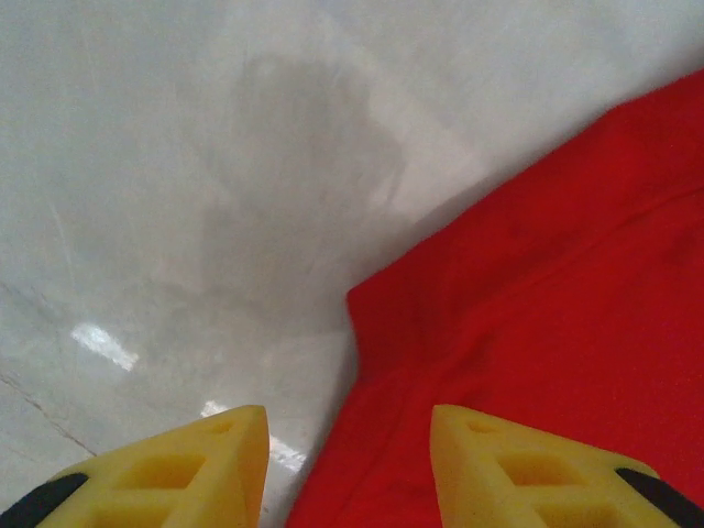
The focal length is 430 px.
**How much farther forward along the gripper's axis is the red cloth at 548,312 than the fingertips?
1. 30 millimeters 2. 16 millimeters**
1.

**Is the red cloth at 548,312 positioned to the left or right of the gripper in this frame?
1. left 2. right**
2.

